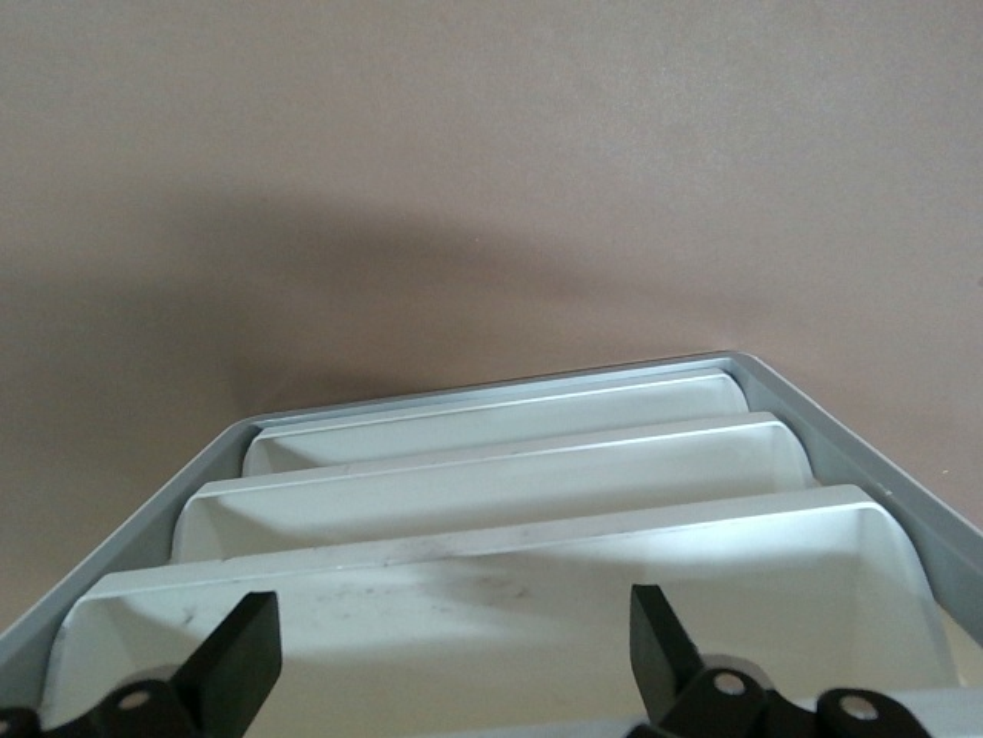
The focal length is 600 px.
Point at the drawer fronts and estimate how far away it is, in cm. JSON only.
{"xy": [453, 637], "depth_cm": 18.4}
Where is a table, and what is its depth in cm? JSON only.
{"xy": [492, 292], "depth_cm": 30.6}
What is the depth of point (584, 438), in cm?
24.1
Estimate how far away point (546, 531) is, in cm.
17.8
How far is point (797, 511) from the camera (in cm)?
16.6
